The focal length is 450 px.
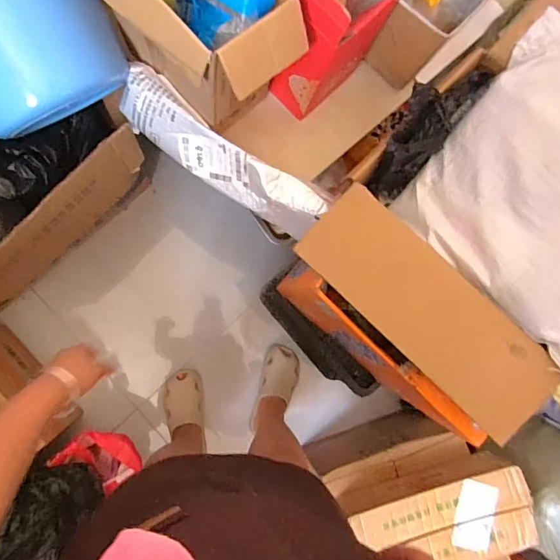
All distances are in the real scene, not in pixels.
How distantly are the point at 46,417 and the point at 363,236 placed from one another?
0.479 meters

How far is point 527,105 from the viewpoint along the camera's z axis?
1.972 ft

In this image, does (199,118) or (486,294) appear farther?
(199,118)

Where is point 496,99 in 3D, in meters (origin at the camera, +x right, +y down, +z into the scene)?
(0.295, -0.249, 0.625)

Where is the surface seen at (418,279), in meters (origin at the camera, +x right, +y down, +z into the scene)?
(0.203, -0.003, 0.682)

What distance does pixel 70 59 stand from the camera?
2.165ft

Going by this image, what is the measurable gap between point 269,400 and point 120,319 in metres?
0.953

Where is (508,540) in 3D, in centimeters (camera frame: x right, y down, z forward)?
(48.4, 55.2, 102.3)

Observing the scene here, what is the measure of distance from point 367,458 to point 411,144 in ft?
2.489

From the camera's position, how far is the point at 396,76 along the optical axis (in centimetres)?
79.9

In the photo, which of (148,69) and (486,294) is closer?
(486,294)

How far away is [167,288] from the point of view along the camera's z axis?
75.98 inches

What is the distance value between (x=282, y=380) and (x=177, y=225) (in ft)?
2.758

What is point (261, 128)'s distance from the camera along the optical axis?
819 mm

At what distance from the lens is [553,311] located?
0.608 m

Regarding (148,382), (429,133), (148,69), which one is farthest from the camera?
(148,382)

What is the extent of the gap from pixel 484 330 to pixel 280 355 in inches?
27.32

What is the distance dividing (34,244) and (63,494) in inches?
19.44

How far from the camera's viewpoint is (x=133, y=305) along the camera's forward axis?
1900 mm

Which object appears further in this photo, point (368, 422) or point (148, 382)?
point (148, 382)

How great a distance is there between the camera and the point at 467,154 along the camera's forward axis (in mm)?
645

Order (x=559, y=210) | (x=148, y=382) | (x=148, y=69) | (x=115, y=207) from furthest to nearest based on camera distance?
(x=148, y=382) → (x=115, y=207) → (x=148, y=69) → (x=559, y=210)

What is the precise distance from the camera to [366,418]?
1.205 metres
